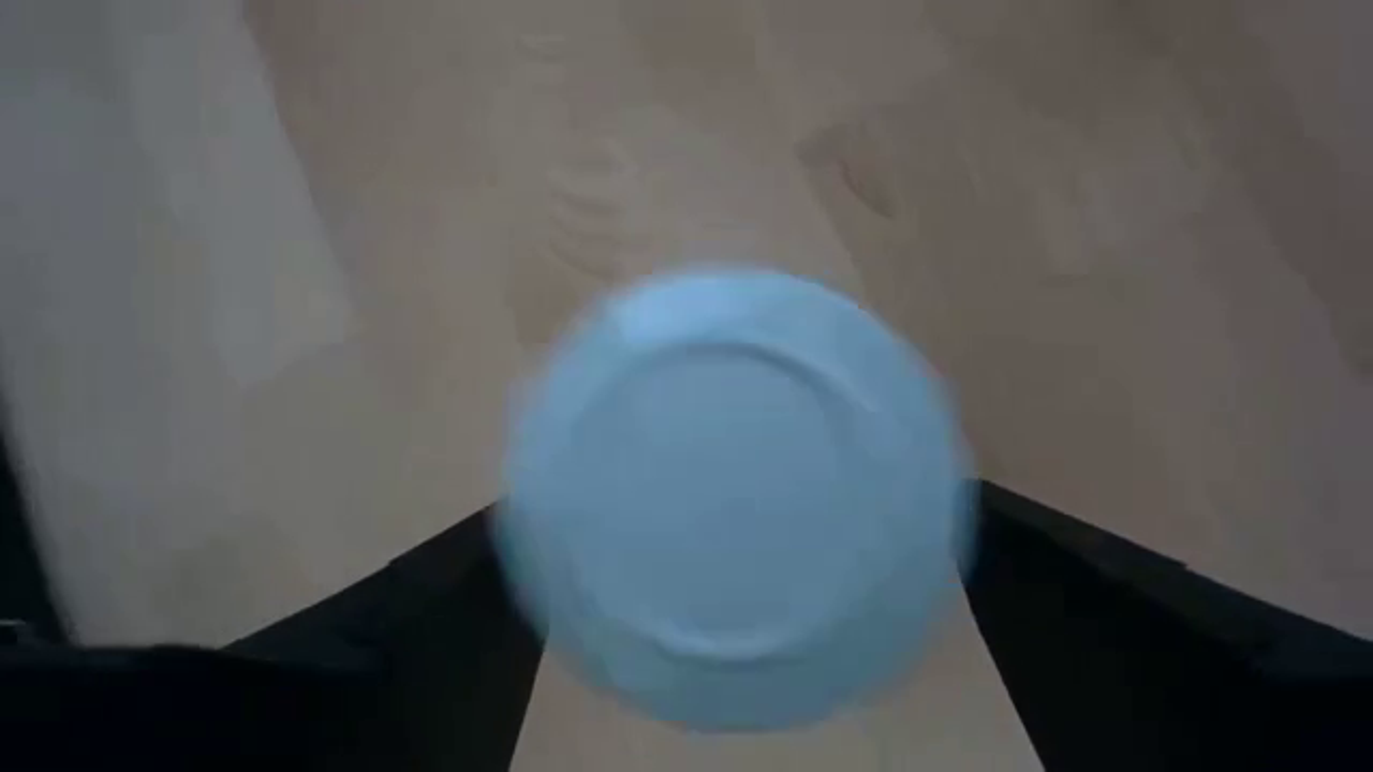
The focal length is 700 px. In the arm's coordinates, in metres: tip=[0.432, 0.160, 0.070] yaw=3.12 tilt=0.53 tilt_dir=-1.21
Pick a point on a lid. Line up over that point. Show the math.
Lid: pixel (730, 494)
Spot straight below the gripper: (759, 506)
Gap right in the image ≈ 0.000 m
Gap up in the image ≈ 0.003 m
Image right, in the arm's axes = (cos(yaw), sin(yaw)) = (cos(3.12), sin(3.12)) = (-1.000, 0.022)
Image up, in the arm's axes = (-sin(yaw), cos(yaw)) = (-0.022, -1.000)
Move = gap right × image right + gap up × image up = 0.000 × (-1.000, 0.022) + 0.003 × (-0.022, -1.000) = (0.000, -0.003) m
New position = tip + move = (0.432, 0.160) + (0.000, -0.003) = (0.432, 0.157) m
Length of the move = √(0.000² + (-0.003)²) = 0.003 m
Lined up to begin with (within 0.02 m)? 0.003 < 0.02, so yes
